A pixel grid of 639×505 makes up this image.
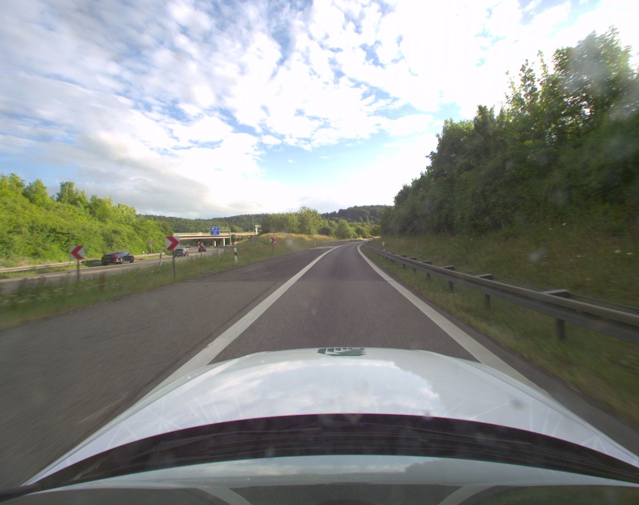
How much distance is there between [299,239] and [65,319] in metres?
52.7

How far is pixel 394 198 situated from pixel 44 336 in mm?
61411

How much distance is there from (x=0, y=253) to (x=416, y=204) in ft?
135

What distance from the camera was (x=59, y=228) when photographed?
39.7 m

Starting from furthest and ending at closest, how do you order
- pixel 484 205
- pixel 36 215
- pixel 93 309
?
pixel 36 215, pixel 484 205, pixel 93 309

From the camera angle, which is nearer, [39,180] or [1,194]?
[1,194]

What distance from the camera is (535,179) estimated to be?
1417 centimetres

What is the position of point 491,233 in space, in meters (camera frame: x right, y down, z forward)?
(9.00, -0.96, 14.52)

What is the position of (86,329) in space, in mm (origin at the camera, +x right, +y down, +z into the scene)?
(-4071, 1328, 5462)

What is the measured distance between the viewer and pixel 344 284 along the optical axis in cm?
977

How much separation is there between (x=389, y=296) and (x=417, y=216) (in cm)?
2570

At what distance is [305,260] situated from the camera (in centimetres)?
2099

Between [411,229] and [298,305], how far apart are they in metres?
29.3

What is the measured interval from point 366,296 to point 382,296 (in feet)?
1.44

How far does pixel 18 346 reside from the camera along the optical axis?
4.74m

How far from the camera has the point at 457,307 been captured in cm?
591

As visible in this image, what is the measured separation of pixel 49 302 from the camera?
7.90 m

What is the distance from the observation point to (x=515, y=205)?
14075mm

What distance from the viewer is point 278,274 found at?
12.8 m

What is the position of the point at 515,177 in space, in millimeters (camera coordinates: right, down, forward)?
(10848, -4084, 15121)

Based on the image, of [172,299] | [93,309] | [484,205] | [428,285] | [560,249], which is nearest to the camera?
[93,309]

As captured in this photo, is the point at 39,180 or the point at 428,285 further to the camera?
the point at 39,180

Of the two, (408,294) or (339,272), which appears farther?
(339,272)
